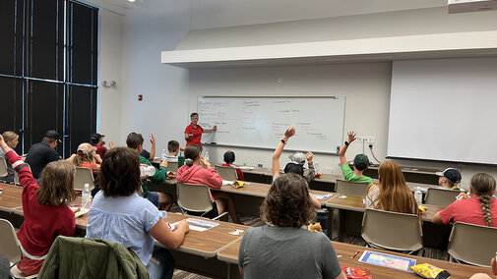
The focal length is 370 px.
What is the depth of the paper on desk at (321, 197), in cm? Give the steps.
Edge pixels: (312, 195), (331, 195)
True size ≈ 20.8 cm
Size in pixels = 331 - 312 = 19 px
Depth = focal length * true size / size in pixels = 370 * 20.8 / 19 = 405.1 cm
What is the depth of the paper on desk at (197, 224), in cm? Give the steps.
Edge pixels: (173, 222), (216, 226)
True size ≈ 30.7 cm
Size in pixels = sqrt((216 - 173)^2 + (226 - 222)^2) = 43 px
Depth = focal length * true size / size in pixels = 370 * 30.7 / 43 = 264.2 cm
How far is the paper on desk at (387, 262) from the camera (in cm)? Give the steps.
Edge pixels: (361, 255), (414, 265)
True size ≈ 30.4 cm
Size in pixels = sqrt((414 - 361)^2 + (265 - 255)^2) = 54 px
Depth = focal length * true size / size in pixels = 370 * 30.4 / 54 = 208.3 cm
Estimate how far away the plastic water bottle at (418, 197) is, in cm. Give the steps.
Edge pixels: (418, 186), (418, 204)
True size ≈ 18.7 cm
Size in pixels = 204 - 186 = 18 px
Depth = focal length * true size / size in pixels = 370 * 18.7 / 18 = 384.4 cm
